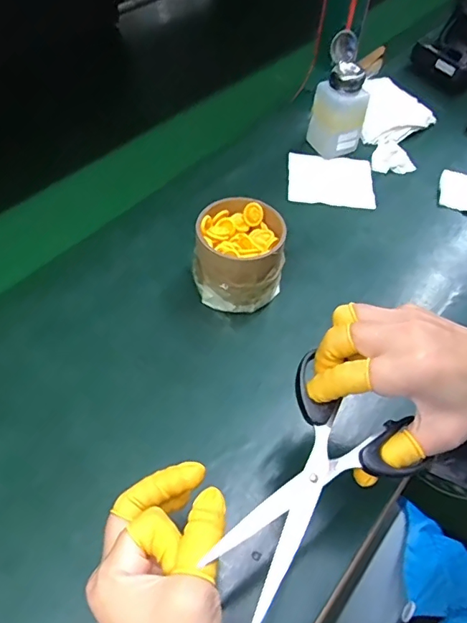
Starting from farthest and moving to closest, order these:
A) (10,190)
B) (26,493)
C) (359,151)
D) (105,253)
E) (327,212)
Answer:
1. (10,190)
2. (359,151)
3. (327,212)
4. (105,253)
5. (26,493)

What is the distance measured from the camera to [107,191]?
2.103 ft

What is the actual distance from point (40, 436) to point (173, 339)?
0.450 feet

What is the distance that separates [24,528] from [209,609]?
180 mm

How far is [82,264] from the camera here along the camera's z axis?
1.625ft

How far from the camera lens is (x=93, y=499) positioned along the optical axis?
35.5cm

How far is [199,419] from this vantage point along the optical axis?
40.0 centimetres

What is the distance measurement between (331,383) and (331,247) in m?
0.265

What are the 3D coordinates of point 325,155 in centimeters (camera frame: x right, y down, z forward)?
(11.9, -20.0, 63.4)

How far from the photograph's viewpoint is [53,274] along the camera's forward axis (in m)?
0.482

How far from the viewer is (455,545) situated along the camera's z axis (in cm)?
53.4

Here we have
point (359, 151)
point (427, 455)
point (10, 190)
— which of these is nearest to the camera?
point (427, 455)

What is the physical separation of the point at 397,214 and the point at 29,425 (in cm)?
44.8

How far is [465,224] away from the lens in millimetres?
570

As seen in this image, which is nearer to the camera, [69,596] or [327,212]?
[69,596]

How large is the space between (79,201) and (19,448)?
1.156 feet

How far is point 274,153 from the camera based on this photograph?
0.613 meters

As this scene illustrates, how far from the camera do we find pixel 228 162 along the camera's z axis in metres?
0.595

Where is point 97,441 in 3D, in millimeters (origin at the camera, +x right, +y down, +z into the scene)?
(-107, 102, 380)

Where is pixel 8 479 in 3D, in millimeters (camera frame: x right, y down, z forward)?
(-168, 125, 361)

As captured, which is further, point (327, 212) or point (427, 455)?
point (327, 212)

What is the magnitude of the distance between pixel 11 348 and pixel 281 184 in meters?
0.354

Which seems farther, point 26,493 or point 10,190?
point 10,190
